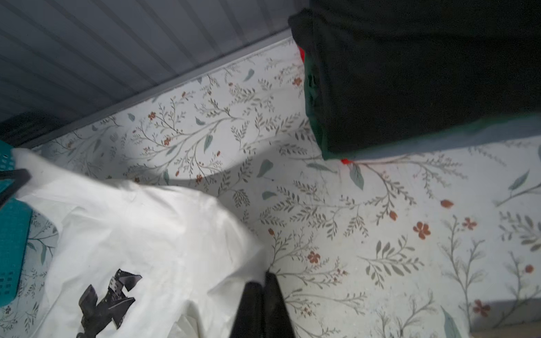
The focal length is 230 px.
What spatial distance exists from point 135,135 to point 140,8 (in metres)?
0.22

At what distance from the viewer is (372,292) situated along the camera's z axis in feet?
0.91

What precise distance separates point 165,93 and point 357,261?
0.44 meters

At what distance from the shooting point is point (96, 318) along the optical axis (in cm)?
38.3

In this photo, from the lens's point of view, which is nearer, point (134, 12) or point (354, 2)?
point (354, 2)

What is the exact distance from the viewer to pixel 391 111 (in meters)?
0.24

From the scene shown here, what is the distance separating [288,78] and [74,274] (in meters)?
0.50

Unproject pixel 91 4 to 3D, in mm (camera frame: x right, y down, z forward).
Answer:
(-272, -234, 330)

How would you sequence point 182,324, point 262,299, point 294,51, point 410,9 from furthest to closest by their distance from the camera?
point 294,51, point 182,324, point 410,9, point 262,299

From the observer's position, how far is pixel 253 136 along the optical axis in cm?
37.4

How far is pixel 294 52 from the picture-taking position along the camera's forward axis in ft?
1.27

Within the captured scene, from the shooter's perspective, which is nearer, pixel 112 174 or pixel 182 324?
pixel 182 324

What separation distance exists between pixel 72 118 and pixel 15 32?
252mm

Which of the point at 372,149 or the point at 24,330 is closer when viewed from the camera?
the point at 372,149

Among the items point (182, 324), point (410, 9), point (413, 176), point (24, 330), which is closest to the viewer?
point (410, 9)

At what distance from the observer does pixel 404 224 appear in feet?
0.92

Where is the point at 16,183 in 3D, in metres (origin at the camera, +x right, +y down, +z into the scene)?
(-0.362, 0.019, 0.321)

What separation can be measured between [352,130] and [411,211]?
0.385 ft

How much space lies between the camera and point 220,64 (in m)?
0.45

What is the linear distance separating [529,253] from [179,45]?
1.809 feet

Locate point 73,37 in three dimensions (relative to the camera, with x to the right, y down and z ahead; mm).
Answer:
(-336, -211, 374)

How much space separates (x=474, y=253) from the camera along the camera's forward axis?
10.07 inches

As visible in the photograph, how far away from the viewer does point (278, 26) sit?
0.42 m
